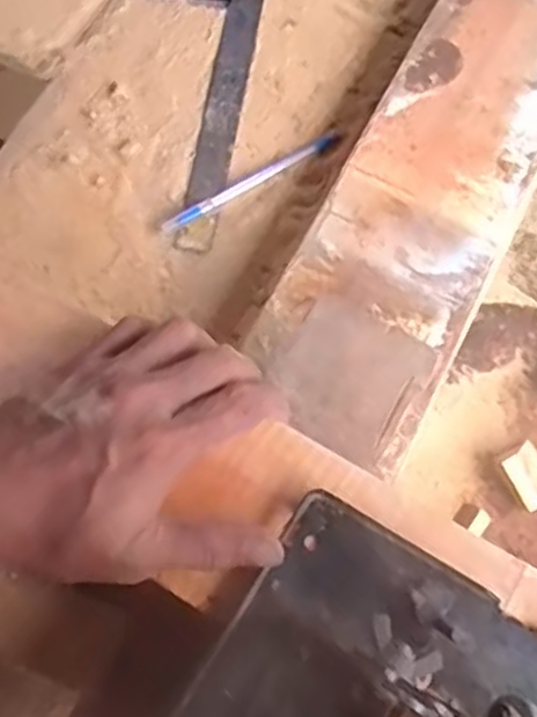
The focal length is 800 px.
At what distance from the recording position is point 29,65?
636 mm

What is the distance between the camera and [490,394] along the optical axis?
1355 mm

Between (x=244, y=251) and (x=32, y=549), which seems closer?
(x=32, y=549)

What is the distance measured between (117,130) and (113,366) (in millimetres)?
305

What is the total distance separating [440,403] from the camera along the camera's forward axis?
1.328 m

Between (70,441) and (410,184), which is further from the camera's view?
(410,184)

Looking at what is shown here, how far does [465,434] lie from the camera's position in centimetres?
129.6

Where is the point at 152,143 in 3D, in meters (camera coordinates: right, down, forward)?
(-0.087, -0.161, 0.593)

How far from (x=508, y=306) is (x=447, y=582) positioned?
1.128 m

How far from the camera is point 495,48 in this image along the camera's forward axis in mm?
582

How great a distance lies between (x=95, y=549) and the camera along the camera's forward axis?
32.2cm

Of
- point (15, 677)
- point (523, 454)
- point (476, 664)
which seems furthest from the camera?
point (523, 454)

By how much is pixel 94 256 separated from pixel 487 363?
0.960m

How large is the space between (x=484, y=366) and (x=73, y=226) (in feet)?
3.146

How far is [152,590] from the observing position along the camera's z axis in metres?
0.400

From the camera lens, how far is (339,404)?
424mm

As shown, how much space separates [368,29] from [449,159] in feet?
0.489

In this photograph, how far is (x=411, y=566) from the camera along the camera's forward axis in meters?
0.342

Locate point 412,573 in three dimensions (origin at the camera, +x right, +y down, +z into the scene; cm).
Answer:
(6.0, 9.0, 34.1)

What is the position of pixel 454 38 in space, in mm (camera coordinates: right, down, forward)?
(136, -235, 584)

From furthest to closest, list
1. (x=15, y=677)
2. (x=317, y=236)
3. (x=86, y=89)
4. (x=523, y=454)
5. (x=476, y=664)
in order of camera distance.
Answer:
(x=523, y=454) → (x=86, y=89) → (x=317, y=236) → (x=15, y=677) → (x=476, y=664)

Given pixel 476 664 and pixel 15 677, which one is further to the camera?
pixel 15 677

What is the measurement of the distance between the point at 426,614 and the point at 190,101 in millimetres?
430
